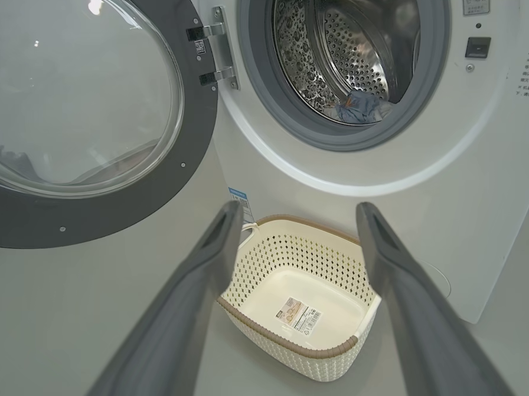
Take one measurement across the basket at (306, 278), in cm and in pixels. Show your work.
Physical size: about 25.3 cm
Edges: (276, 359), (325, 228)
Size in the image = sqrt((325 - 276)^2 + (359 - 228)^2) = 140 px
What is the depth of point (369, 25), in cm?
69.1
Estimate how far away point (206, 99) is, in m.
0.522
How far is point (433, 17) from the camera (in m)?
0.324
